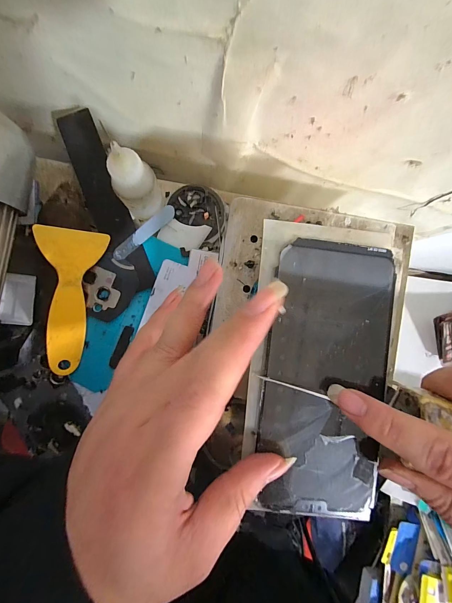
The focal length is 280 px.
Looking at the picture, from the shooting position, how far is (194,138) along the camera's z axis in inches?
12.08

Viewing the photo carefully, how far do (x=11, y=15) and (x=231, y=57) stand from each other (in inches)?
6.21

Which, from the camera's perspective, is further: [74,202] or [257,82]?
[74,202]

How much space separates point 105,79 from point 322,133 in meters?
0.20

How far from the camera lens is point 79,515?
0.389 ft

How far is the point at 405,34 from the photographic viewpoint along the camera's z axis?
166mm

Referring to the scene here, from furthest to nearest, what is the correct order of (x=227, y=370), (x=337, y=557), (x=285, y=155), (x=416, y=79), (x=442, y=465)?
(x=337, y=557) > (x=285, y=155) > (x=416, y=79) > (x=442, y=465) > (x=227, y=370)

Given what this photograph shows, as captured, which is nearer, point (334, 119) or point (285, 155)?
point (334, 119)

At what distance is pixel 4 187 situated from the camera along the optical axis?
18.7 cm

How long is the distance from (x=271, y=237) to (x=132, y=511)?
144mm

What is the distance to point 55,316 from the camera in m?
0.25

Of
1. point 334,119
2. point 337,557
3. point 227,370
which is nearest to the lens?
point 227,370

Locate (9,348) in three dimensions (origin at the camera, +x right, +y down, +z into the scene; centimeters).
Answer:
(-19.4, 4.1, 25.1)

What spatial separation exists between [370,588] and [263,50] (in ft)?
3.97

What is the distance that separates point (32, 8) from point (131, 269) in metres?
0.19

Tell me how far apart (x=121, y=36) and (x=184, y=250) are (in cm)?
16.7

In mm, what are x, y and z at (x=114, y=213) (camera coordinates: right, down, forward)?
(-108, -85, 266)

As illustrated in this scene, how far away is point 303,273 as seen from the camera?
0.542 feet

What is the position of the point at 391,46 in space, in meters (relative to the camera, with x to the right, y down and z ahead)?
(0.106, -0.164, 0.175)

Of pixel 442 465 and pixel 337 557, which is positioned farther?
pixel 337 557

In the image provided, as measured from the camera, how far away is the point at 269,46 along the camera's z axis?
187mm

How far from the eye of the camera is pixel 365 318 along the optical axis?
0.17 meters

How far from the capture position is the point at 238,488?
0.15 metres
